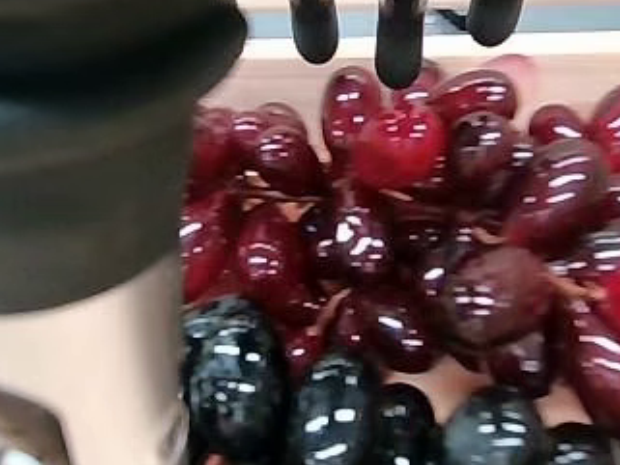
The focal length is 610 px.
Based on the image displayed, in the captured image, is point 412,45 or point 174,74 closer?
point 174,74

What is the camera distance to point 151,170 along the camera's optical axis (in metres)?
0.060

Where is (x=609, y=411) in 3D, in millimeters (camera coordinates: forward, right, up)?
(150, 72, -43)

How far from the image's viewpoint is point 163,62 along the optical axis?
54 mm

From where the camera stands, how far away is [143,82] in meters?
0.053

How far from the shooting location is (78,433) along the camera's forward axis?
7.9 cm

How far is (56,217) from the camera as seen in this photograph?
0.058m

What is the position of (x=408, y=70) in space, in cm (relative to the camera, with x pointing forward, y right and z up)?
(17.3, 2.8, 4.7)

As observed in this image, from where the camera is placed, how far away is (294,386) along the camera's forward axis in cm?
15.1

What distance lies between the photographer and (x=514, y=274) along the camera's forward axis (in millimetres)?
155

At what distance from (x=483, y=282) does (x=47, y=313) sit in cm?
11.4

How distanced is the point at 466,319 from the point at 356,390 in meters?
0.034

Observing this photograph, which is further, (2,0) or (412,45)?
(412,45)

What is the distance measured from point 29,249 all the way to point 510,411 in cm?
11.7

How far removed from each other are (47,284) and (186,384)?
0.291 feet

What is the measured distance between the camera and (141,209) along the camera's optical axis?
62mm

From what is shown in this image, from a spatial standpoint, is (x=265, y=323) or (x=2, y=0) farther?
(x=265, y=323)
